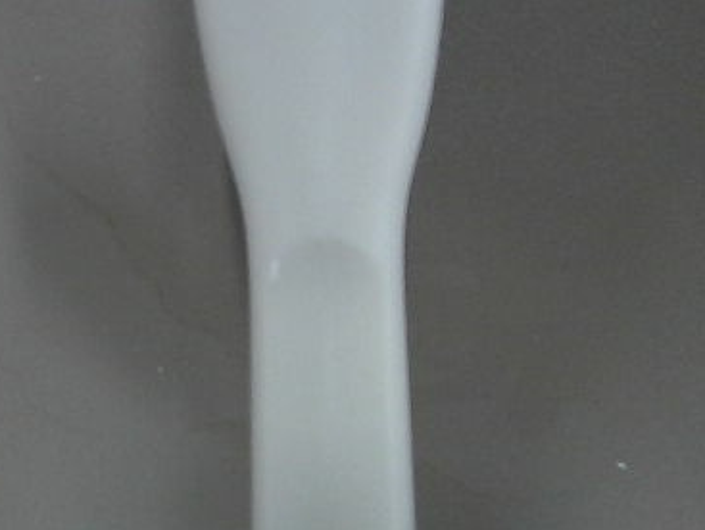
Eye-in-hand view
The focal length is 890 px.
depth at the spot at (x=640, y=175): 0.193 meters
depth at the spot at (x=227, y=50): 0.132 meters
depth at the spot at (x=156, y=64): 0.187 meters
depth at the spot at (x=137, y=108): 0.189 meters
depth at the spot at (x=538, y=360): 0.203 meters
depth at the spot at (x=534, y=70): 0.188 meters
